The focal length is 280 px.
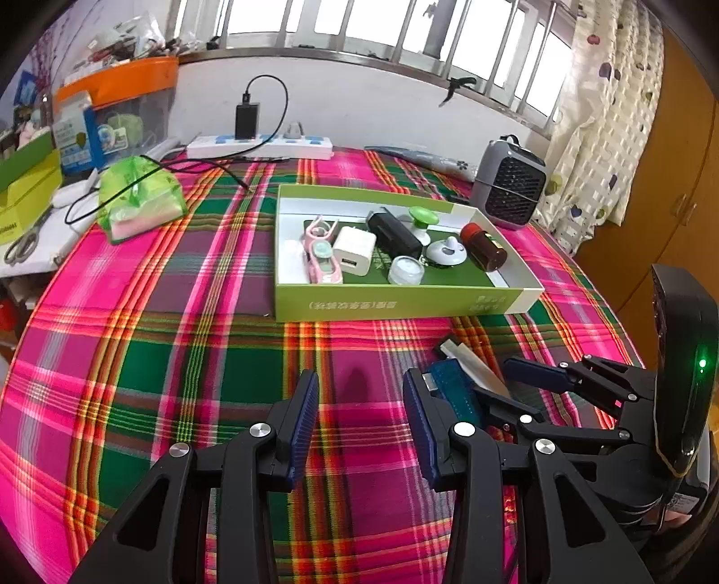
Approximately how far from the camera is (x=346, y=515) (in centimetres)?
10.8

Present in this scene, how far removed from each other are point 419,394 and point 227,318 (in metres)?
0.136

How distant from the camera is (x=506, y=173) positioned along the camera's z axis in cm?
31.6

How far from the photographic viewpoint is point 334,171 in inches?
15.33

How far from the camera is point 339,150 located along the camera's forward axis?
1.581 feet

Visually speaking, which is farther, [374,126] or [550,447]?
[374,126]

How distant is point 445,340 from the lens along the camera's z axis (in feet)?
0.610

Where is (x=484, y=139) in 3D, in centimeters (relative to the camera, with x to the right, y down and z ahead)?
(36.6, -48.0, 63.6)

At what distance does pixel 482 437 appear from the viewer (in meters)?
0.071

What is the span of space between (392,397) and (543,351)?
162 millimetres

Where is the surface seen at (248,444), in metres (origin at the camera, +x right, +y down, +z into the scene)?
(-0.032, 0.041, 0.069)

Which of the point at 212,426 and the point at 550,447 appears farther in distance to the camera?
the point at 212,426

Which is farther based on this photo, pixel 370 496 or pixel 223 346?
pixel 223 346

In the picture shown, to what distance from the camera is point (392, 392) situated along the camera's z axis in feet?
0.534

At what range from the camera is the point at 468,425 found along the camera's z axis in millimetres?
77

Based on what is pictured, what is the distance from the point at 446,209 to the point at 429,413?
27.9cm

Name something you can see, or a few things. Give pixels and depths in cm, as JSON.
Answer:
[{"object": "power strip", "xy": [311, 150], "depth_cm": 40.3}, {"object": "pink clip", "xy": [320, 254], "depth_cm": 19.9}, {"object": "green bag", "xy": [139, 198], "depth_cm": 18.8}, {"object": "reader", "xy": [454, 389], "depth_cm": 15.7}]

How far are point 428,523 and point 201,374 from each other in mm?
153
